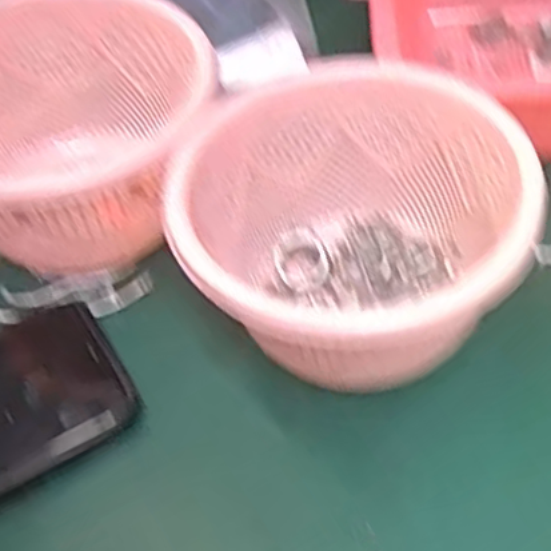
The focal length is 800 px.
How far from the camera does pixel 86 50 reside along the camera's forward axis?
436 millimetres

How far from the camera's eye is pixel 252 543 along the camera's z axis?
1.060ft

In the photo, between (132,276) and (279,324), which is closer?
(279,324)

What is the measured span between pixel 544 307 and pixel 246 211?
152 mm

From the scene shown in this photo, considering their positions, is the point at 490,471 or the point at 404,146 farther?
the point at 404,146

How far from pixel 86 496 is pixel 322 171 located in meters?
0.188

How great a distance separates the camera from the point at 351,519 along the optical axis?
0.326 meters

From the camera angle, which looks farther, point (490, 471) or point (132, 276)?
point (132, 276)

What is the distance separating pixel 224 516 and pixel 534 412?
14.0 cm

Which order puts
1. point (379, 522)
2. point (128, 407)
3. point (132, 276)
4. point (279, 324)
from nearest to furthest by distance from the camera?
point (279, 324)
point (379, 522)
point (128, 407)
point (132, 276)

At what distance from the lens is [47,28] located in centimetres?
41.9

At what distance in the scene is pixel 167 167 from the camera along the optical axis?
1.110 ft

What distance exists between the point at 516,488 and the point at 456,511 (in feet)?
0.089

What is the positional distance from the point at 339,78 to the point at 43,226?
14.6 centimetres

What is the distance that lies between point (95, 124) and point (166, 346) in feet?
0.490

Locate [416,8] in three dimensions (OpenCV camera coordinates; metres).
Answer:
(0.091, -0.171, 0.506)

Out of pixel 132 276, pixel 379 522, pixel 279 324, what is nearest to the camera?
pixel 279 324

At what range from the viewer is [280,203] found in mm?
399

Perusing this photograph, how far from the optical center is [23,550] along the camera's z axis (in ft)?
1.062

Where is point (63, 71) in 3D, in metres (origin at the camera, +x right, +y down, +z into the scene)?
(-0.111, -0.109, 0.443)

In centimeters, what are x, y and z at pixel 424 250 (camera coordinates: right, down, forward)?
(7.5, -1.3, 39.1)

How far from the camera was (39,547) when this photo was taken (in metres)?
0.324

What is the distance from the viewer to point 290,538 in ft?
1.062
